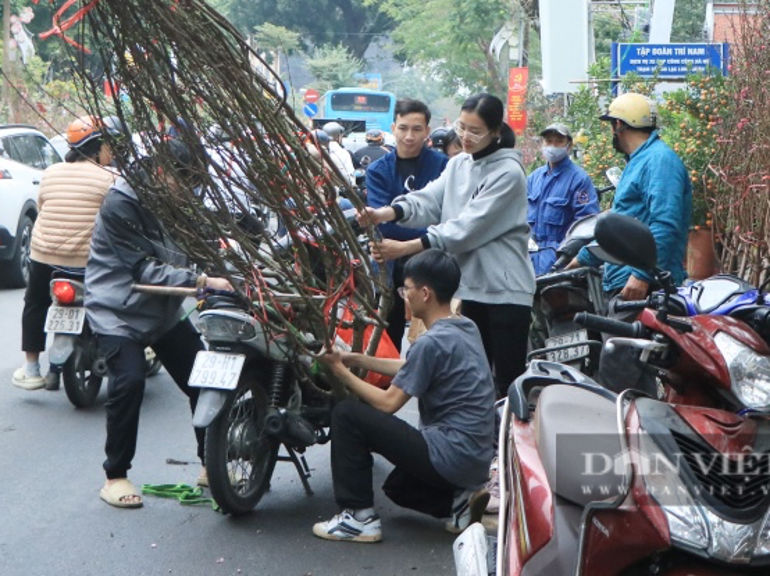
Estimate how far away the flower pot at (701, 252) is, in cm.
1002.3
